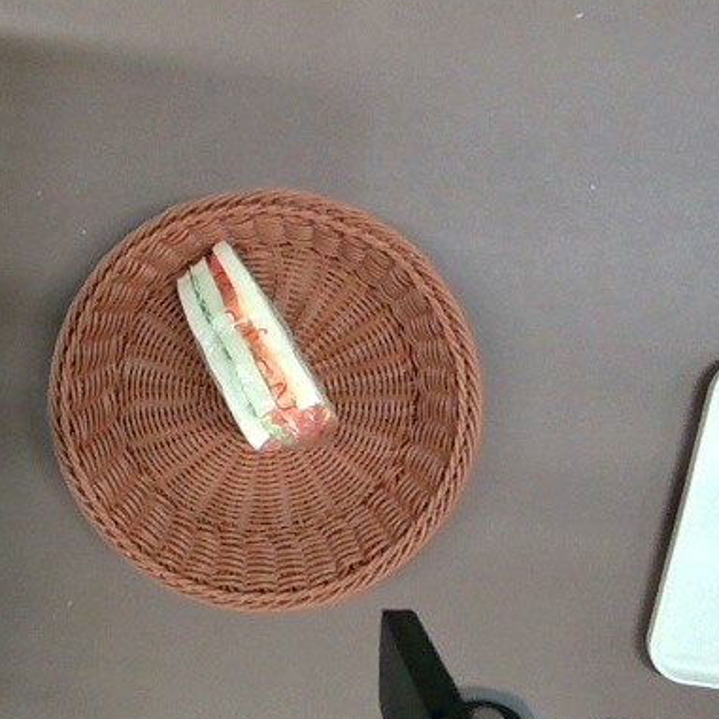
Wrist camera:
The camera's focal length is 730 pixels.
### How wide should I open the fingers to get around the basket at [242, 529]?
about 29.3 cm

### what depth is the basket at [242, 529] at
about 55.1 cm

